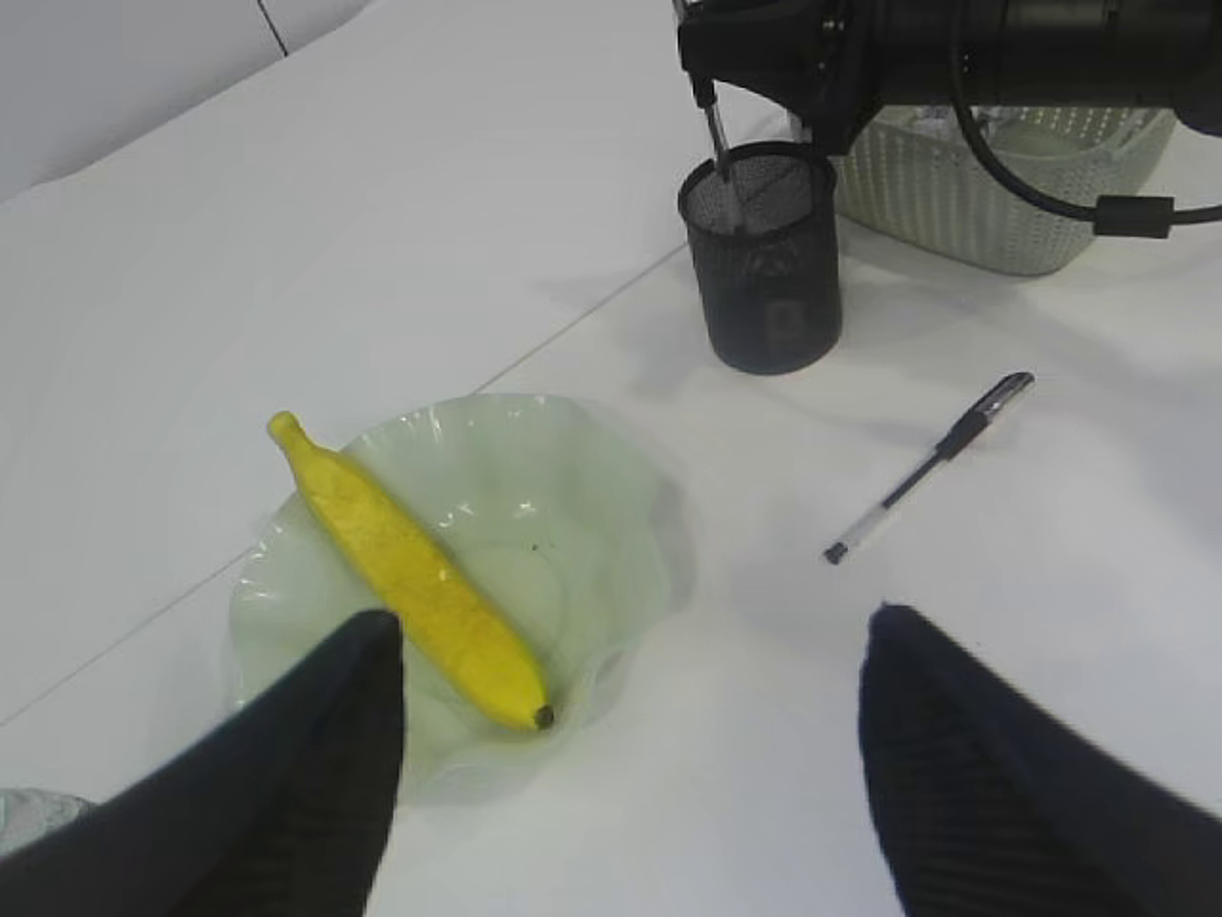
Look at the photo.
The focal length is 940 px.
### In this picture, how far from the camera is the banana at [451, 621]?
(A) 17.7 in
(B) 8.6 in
(A)

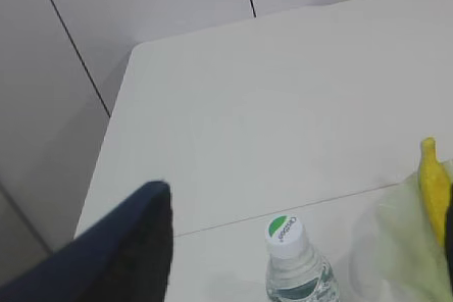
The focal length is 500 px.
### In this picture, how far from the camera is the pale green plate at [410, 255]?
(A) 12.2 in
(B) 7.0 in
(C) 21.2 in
(C)

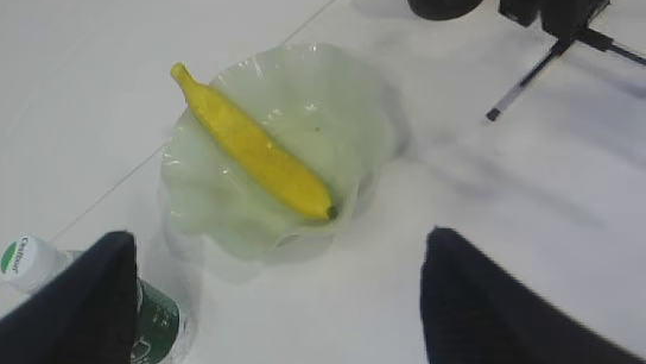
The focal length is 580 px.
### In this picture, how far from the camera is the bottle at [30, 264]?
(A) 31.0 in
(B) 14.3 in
(B)

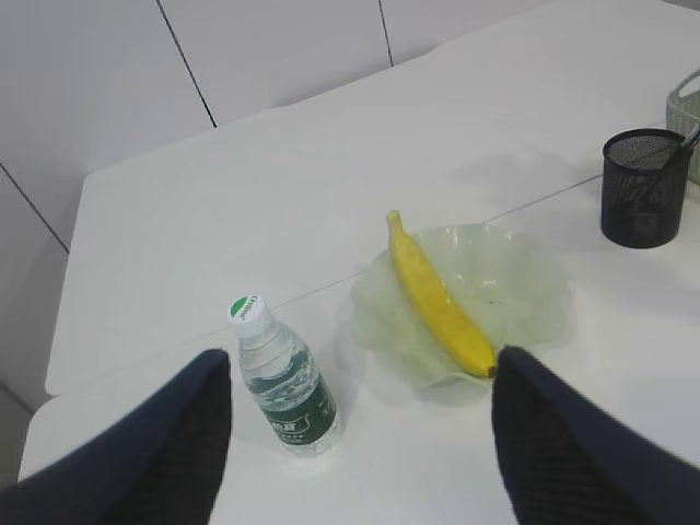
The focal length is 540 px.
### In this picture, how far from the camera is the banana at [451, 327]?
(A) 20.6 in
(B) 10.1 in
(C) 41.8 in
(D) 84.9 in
(A)

